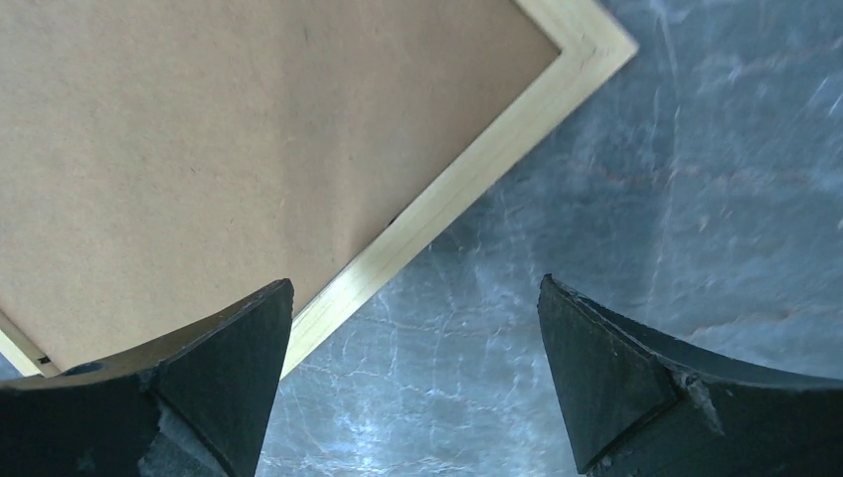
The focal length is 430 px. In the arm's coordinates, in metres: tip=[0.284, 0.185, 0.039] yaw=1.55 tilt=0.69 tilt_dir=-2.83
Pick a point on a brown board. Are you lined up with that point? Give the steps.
Brown board: at (230, 131)
Spot straight below the gripper: (435, 262)
Error right in the picture ≈ -0.086 m
Error up in the picture ≈ 0.053 m
Picture right, in the arm's axes = (cos(yaw), sin(yaw)) = (cos(1.55), sin(1.55)) = (0.021, 1.000)
Picture up, in the arm's axes = (-sin(yaw), cos(yaw)) = (-1.000, 0.021)
Move = error right × picture right + error up × picture up = -0.086 × (0.021, 1.000) + 0.053 × (-1.000, 0.021) = (-0.055, -0.085) m
Goal = tip + move = (0.284, 0.185) + (-0.055, -0.085) = (0.229, 0.100) m
Length of the move = √((-0.055)² + (-0.085)²) = 0.101 m
Lined up (within 0.02 m)? 0.101 ≥ 0.02, so no
